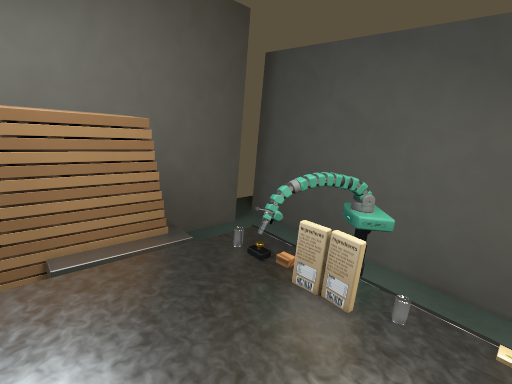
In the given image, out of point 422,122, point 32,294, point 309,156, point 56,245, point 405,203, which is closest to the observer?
point 32,294

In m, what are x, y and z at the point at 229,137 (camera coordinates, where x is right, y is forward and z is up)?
(-0.402, 4.153, 0.827)

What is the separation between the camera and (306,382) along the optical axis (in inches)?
38.17

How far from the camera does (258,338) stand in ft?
3.764

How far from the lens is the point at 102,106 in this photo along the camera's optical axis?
2.921 metres

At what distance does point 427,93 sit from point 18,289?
3754 millimetres

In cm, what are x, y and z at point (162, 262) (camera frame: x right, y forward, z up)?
(-56.9, 166.5, -42.9)

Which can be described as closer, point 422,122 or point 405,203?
point 422,122

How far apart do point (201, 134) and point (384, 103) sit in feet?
7.810

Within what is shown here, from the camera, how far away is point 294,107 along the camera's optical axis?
429.1 cm

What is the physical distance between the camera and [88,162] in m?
2.085

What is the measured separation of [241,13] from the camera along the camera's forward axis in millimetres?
3784

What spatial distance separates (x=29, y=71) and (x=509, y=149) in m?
4.449

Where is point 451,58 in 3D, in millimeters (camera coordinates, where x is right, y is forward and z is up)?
(1988, 2785, 1358)

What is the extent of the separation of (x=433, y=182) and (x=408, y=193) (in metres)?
0.285

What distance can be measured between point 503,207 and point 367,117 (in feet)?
5.520

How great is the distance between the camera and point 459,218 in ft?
9.440

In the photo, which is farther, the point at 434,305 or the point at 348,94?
the point at 348,94

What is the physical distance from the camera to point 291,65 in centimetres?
424.8

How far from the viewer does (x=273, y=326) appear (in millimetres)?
1223

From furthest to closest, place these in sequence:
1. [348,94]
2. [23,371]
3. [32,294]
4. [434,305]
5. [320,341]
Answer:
1. [348,94]
2. [434,305]
3. [32,294]
4. [320,341]
5. [23,371]

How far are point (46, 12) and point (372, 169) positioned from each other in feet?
12.337

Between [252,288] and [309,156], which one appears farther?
[309,156]
